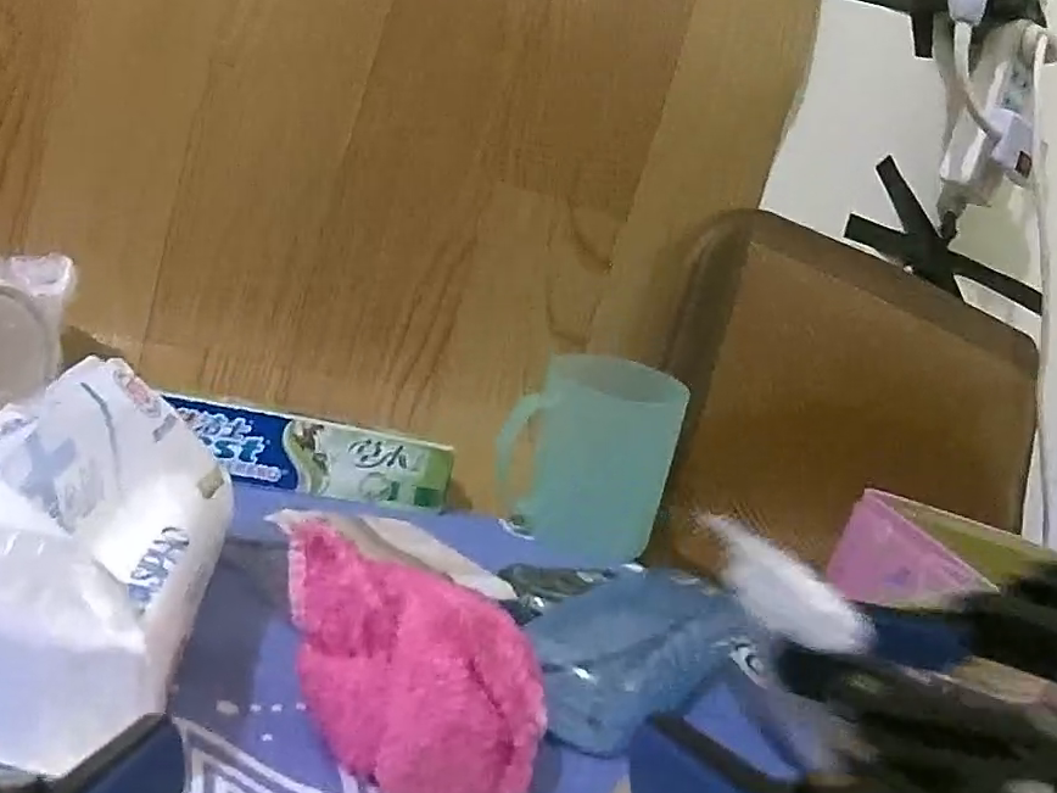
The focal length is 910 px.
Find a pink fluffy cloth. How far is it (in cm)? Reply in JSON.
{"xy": [420, 679], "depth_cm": 22.3}
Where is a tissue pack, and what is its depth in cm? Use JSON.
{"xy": [7, 613], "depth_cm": 18.1}
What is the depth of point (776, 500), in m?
0.578
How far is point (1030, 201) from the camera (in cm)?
58.7
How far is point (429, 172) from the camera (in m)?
0.507
